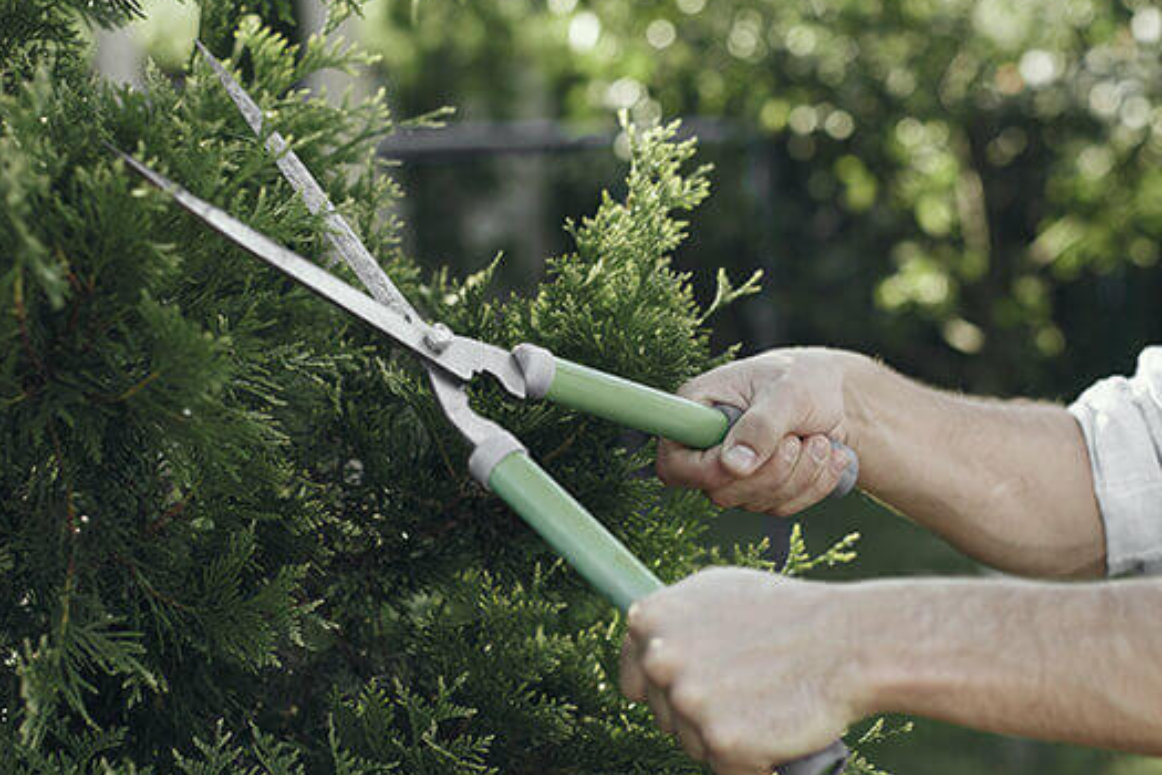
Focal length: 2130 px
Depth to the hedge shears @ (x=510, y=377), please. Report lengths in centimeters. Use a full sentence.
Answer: The hedge shears @ (x=510, y=377) sits 119.0 cm from the camera.
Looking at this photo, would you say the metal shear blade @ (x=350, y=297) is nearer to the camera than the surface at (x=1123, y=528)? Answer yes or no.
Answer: Yes.
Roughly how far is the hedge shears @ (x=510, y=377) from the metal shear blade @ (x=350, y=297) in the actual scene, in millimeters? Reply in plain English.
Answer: Straight-line distance, the hedge shears @ (x=510, y=377) to the metal shear blade @ (x=350, y=297): 112 mm.
